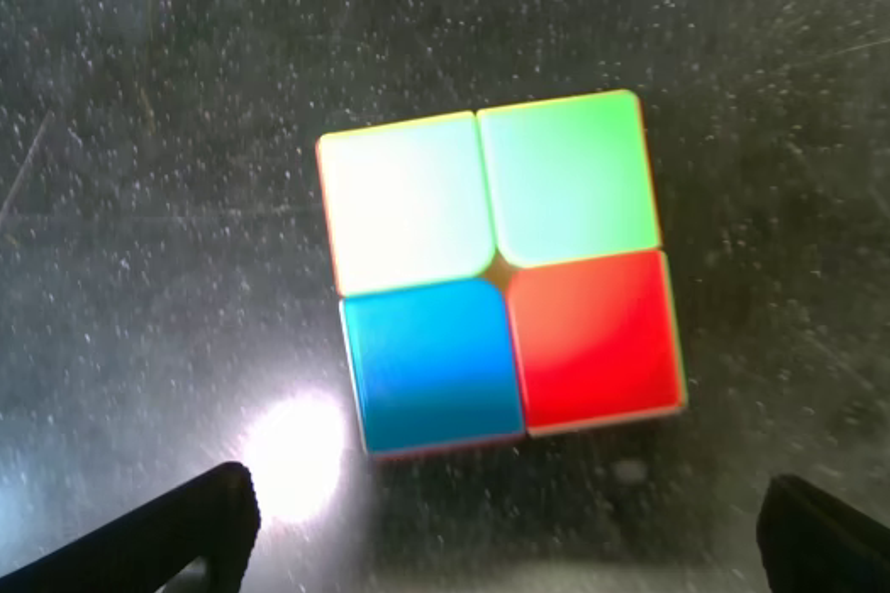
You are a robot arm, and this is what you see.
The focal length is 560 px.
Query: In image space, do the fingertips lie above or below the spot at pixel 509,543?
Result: Above.
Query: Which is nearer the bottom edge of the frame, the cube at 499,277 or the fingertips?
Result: The fingertips.
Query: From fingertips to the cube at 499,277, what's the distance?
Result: Roughly 0.040 m.
